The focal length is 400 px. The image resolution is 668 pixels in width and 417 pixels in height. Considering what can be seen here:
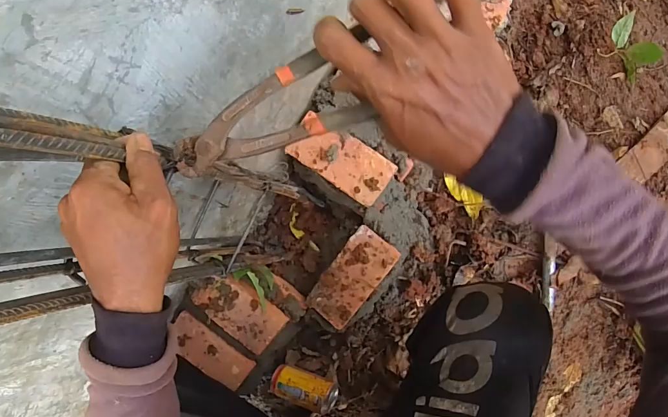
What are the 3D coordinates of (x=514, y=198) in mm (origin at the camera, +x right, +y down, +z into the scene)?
(108, -10, 220)

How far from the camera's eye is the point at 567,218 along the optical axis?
0.208 m

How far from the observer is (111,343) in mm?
198

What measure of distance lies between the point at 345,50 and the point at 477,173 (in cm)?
10.1

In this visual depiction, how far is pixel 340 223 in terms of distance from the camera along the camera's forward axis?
72.5cm

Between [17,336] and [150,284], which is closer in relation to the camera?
[150,284]

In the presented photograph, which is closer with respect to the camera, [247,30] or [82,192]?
[82,192]

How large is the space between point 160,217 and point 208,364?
1.609 ft

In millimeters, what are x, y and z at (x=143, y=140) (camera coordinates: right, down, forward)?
(-126, -51, 246)

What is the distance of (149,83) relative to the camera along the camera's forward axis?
30.2 centimetres

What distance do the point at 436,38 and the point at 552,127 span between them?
3.33 inches

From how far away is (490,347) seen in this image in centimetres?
29.7

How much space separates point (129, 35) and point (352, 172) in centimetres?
39.8

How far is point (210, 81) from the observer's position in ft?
1.234

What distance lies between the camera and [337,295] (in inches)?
24.74

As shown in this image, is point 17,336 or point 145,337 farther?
point 17,336

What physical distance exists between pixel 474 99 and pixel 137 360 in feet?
0.802

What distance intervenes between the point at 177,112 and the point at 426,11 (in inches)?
10.36

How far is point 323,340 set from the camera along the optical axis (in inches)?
28.73

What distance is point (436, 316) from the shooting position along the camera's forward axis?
0.357 meters

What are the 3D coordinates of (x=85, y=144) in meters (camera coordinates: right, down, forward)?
(-0.141, -0.044, 0.199)
